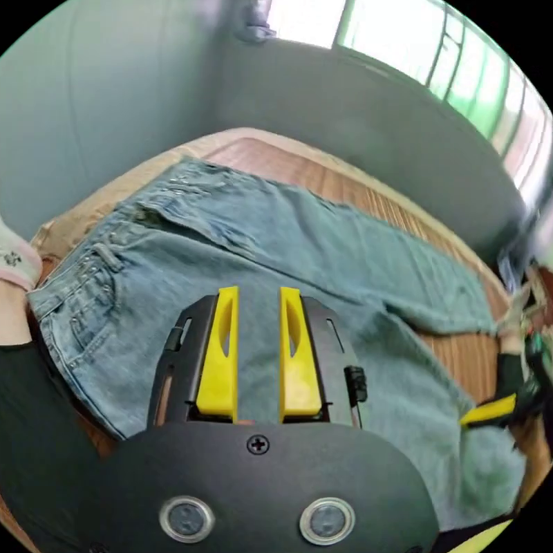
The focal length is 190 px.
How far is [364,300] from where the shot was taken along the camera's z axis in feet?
0.92

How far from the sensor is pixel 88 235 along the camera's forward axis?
216mm

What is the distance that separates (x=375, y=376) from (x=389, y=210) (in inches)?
23.41

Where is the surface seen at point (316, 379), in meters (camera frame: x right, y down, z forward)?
(0.016, 0.040, 0.069)

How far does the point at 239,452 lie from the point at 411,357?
0.32 meters

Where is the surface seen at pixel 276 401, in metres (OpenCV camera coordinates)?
(0.002, 0.131, 0.179)

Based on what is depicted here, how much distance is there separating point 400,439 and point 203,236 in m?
0.40

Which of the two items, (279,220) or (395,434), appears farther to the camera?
(279,220)

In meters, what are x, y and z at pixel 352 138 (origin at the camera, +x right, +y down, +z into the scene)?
(0.568, -1.004, 1.178)

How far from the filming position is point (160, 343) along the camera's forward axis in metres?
0.18

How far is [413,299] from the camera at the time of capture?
14.08 inches

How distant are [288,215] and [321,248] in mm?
100

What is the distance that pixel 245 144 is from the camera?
1.981 feet

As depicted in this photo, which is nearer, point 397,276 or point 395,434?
point 395,434

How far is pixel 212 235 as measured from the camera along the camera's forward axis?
0.896 feet

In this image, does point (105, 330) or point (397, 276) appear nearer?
point (105, 330)

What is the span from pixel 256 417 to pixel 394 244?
1.640ft

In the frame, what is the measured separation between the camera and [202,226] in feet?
0.90

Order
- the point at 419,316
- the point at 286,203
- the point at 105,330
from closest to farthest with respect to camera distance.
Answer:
the point at 105,330 < the point at 419,316 < the point at 286,203

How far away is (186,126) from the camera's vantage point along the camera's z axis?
106.3 cm

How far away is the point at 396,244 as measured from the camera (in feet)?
1.54

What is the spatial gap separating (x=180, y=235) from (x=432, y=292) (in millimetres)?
550

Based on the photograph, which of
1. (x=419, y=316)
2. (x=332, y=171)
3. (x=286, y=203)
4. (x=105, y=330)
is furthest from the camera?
(x=332, y=171)
